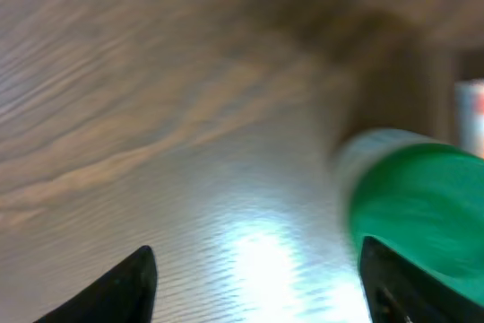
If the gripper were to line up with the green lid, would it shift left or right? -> right
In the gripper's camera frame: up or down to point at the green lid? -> up
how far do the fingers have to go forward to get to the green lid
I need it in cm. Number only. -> 1.7
